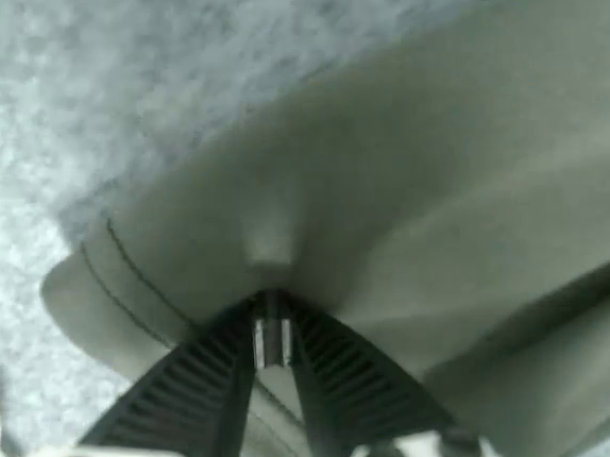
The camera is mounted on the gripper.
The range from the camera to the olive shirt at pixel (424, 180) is 10.1 cm.
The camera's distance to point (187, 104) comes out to 9.3 cm.
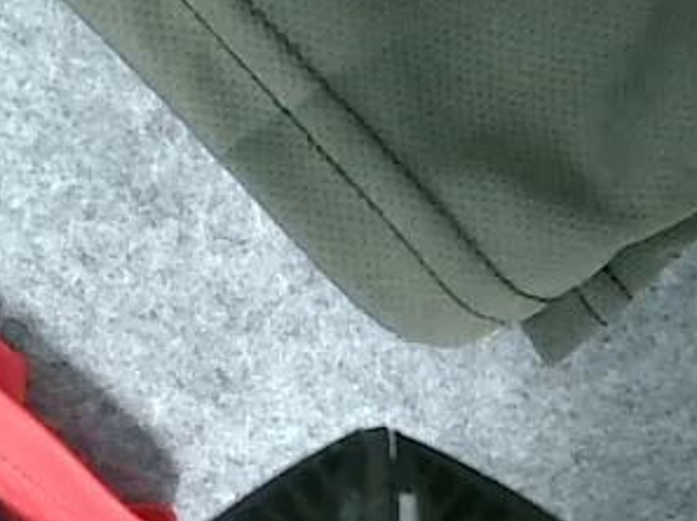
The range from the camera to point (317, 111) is 16.8 cm.
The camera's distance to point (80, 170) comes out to 17.8 cm.
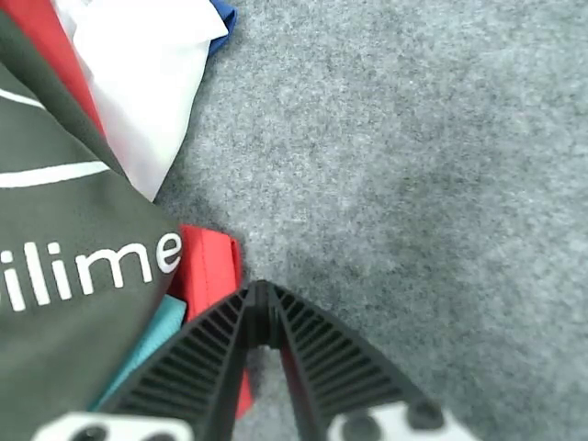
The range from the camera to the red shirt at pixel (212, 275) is 15.1 cm.
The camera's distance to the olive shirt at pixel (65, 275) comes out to 12.0 cm.
